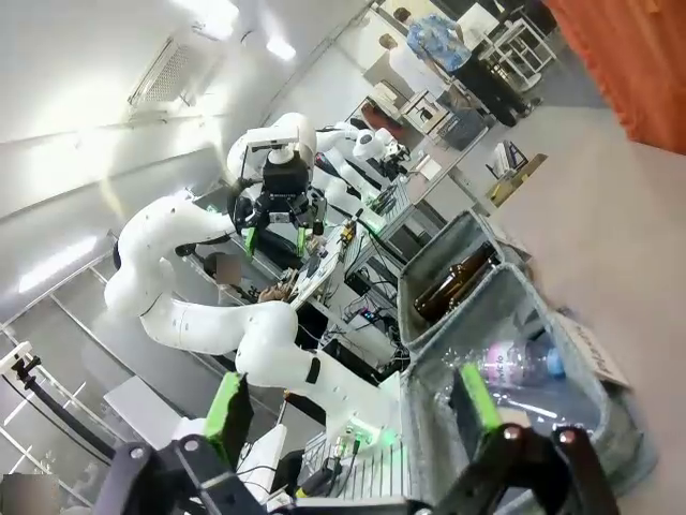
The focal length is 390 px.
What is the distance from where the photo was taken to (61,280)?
249.2 cm

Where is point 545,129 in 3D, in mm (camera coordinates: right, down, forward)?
(2076, -1416, 3414)

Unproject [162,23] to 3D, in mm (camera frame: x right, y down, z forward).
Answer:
(-1214, -1633, 2009)

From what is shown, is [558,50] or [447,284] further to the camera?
[558,50]

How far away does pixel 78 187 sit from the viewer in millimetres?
2465

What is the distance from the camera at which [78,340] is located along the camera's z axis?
2.307 meters

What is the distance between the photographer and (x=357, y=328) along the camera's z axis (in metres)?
2.634

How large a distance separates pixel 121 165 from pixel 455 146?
2692mm

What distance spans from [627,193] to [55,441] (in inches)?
110.12

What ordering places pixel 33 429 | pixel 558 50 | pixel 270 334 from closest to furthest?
1. pixel 270 334
2. pixel 33 429
3. pixel 558 50

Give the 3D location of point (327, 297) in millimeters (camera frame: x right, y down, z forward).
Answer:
(-105, 201, 2505)

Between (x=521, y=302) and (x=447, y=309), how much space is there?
21.4 centimetres

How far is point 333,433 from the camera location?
2.842 feet

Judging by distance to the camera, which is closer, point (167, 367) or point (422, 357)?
point (422, 357)

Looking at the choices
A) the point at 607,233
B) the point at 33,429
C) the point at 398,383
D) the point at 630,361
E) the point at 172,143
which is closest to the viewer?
the point at 630,361

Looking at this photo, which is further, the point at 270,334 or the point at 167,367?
the point at 167,367

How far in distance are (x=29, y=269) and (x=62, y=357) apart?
689mm

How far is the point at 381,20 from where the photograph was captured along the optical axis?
495.9 centimetres

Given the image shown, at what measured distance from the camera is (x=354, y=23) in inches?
200.45

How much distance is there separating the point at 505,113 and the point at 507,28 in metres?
1.475

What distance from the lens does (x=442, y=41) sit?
364.1cm

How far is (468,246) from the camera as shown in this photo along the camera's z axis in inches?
31.72

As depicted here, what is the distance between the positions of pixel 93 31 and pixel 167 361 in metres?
2.410
